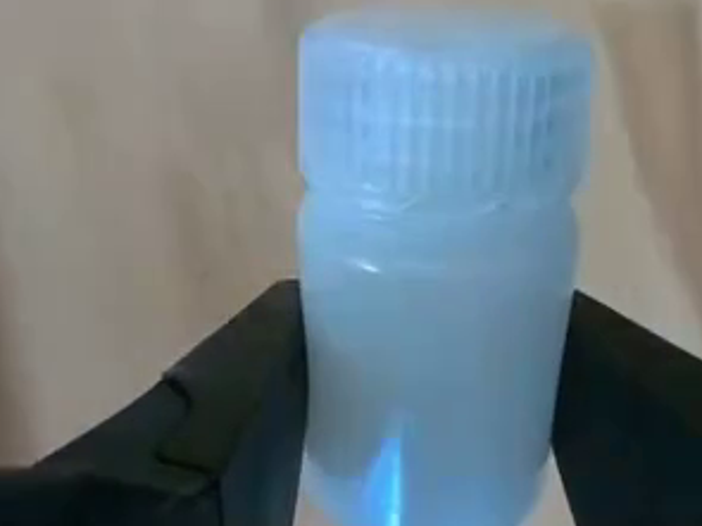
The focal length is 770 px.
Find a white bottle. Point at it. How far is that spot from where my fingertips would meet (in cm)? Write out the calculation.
Where the fingertips would meet: at (438, 322), depth: about 11.0 cm
White bottle: at (443, 94), depth: about 7.7 cm
Ahead = object depth - fingertip depth = 7.7 - 11.0 = -3.3 cm
Right of the fingertips: about -0.2 cm
Down from the fingertips: about -2.8 cm
Total distance = sqrt(ahead^2 + right^2 + down^2) = sqrt((-3.3)^2 + (-0.2)^2 + (-2.8)^2) = 4.3 cm
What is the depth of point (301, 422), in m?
0.09
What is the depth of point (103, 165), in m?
0.21
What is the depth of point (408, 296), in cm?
8.5
